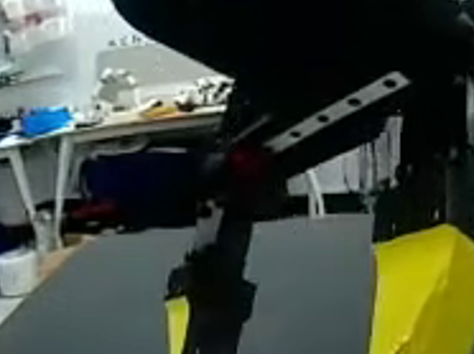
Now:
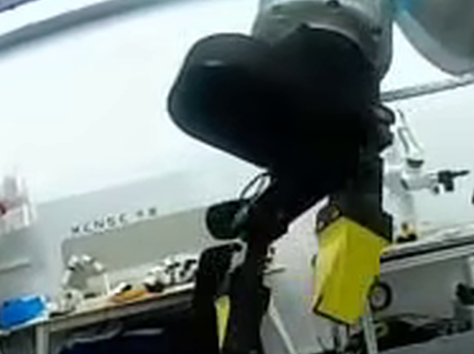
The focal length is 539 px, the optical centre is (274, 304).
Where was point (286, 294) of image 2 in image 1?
hidden
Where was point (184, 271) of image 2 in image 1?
[218, 93]
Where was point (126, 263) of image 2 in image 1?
[159, 79]
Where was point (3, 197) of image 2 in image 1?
[40, 7]
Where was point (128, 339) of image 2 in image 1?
[152, 155]
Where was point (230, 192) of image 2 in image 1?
hidden
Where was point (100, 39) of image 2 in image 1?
out of view
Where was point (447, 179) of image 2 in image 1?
out of view
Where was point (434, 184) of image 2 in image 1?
out of view
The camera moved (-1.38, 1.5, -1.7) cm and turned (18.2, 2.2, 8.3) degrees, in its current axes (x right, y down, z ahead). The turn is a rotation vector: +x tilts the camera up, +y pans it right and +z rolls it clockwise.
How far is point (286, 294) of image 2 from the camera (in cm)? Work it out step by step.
Same point in image 1: hidden, so can't triangulate
Depth by eye ≈ 316.2 cm
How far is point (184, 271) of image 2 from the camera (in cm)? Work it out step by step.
Same point in image 1: (218, 93)
Lens distortion: too large to triangulate
Depth by eye ≈ 278.6 cm
